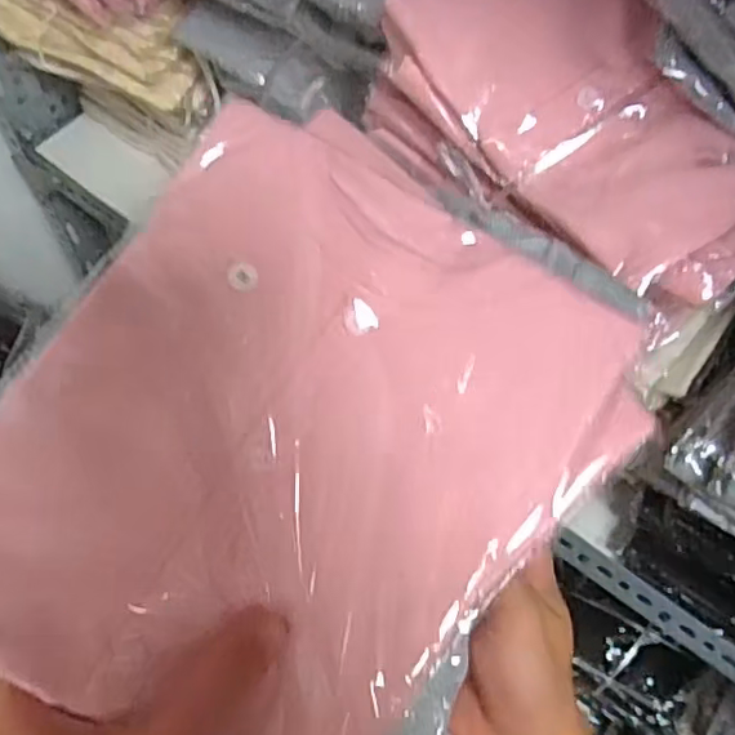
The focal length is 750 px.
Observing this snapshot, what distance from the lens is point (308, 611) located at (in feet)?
0.937

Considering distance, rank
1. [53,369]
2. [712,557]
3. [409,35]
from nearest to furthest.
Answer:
1. [53,369]
2. [409,35]
3. [712,557]

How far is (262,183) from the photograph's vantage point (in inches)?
12.61

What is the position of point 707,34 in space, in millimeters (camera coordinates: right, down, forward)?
(157, -153, 372)

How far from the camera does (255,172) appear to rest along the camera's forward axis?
0.321 m

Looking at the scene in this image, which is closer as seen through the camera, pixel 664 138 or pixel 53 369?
pixel 53 369

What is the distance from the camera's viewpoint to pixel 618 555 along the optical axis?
0.615 meters

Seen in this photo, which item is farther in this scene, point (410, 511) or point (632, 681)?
point (632, 681)

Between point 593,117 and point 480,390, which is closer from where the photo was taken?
point 480,390

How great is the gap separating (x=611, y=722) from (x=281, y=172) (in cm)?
100.3

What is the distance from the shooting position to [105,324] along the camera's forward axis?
29.2 cm

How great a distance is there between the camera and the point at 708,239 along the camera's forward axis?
38.0cm

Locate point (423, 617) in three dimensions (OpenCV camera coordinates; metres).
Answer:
(0.021, 0.097, 0.281)

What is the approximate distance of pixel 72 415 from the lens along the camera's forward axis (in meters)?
0.278

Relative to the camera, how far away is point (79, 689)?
0.250 meters

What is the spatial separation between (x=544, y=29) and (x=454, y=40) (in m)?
0.044

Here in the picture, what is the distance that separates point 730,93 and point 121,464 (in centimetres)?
33.3

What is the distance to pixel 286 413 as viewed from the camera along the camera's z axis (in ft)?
1.000

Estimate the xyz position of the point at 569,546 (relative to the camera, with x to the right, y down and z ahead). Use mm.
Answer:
(169, 152, 624)

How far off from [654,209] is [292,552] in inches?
9.50

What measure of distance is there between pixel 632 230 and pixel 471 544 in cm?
18.2

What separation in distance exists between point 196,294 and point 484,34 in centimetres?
20.0

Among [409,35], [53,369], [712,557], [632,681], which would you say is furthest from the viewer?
[632,681]
